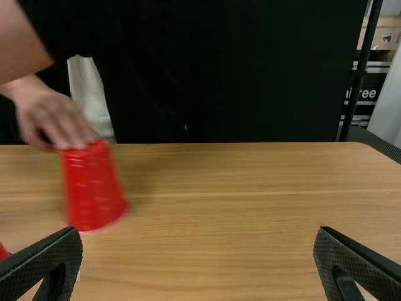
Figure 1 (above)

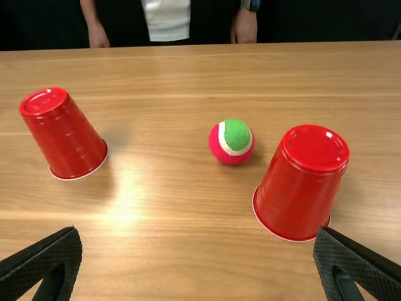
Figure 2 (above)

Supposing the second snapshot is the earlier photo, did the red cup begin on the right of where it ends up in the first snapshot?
yes
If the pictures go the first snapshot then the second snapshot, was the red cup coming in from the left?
yes
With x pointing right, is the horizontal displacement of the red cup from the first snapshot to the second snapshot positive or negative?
positive
